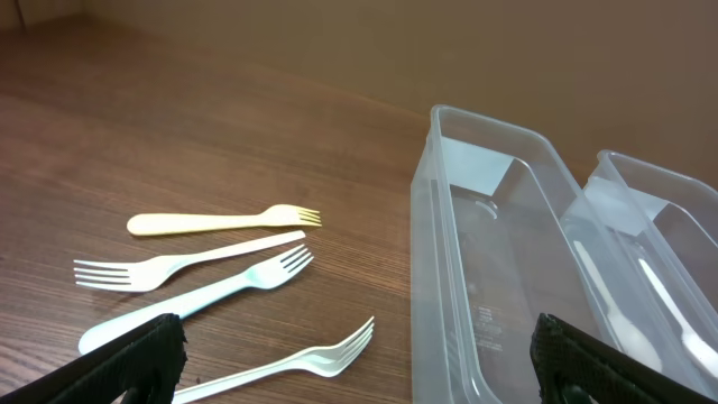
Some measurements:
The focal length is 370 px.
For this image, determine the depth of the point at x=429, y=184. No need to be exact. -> The camera sees the point at x=429, y=184 at a depth of 331 mm.
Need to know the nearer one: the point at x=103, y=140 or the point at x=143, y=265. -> Between the point at x=103, y=140 and the point at x=143, y=265, the lens is nearest to the point at x=143, y=265.
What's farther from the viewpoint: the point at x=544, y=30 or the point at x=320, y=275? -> Checking the point at x=544, y=30 against the point at x=320, y=275, the farther from the camera turns out to be the point at x=544, y=30.
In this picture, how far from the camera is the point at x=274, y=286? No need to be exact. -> The point at x=274, y=286 appears at a camera distance of 282 mm.
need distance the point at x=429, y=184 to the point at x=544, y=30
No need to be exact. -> distance from the point at x=429, y=184 to the point at x=544, y=30 is roughly 347 mm
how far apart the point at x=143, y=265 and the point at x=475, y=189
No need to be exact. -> A string stretched from the point at x=143, y=265 to the point at x=475, y=189 would measure 353 mm.
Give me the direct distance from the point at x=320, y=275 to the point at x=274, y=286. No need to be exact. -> The straight-line distance between the point at x=320, y=275 and the point at x=274, y=286 is 40 mm.
